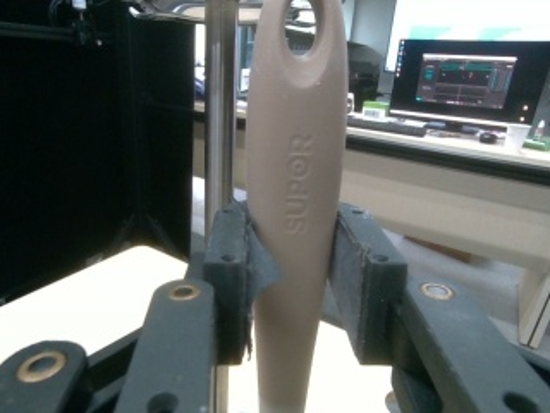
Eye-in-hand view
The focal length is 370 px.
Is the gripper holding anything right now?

Yes, it is holding a beige handle with a hole near the top and the word SUPOR on it.

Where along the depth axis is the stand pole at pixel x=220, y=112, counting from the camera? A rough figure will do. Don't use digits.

twenty-three centimetres

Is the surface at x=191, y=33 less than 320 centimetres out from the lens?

yes

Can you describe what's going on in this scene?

Two dark gripper jaws reach in from the bottom of the view, with a beige, branded handle upright between them. Behind them are a bright white surface, a metal pole and a dark area on the left. On the right, a desk holds a computer monitor, a keyboard and some small items.

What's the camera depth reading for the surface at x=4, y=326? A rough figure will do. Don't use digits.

forty-nine centimetres

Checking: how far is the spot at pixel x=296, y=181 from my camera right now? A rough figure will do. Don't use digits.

nine centimetres

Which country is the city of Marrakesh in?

Morocco

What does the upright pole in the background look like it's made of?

It looks like it's made of shiny metal.

